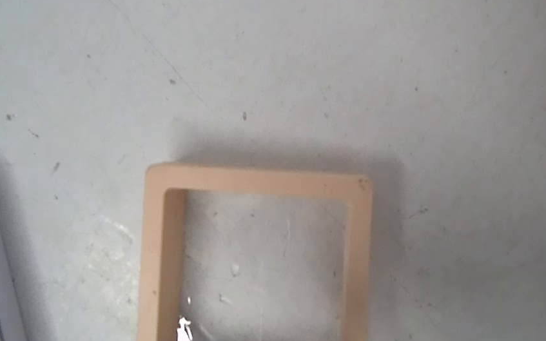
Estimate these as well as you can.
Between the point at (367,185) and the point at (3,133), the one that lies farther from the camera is the point at (3,133).
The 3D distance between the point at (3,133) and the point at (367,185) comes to 12.5 cm.
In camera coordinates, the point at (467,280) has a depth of 13.8 cm.
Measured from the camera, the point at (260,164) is 14.5 cm away.
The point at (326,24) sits 14.2 cm from the camera.
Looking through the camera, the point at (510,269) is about 13.6 cm away.
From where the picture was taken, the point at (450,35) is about 13.7 cm away.
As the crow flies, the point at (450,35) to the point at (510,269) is 7.4 cm.
